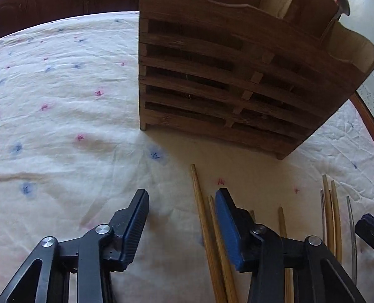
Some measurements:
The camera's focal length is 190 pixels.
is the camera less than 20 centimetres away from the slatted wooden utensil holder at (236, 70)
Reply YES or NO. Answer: YES
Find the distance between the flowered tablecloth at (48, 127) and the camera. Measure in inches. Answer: 5.5 inches
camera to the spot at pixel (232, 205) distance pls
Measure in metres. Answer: 0.101 metres
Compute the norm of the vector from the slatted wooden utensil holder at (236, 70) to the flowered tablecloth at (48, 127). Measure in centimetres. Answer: 15.8 centimetres
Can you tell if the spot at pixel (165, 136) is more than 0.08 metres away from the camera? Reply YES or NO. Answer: YES
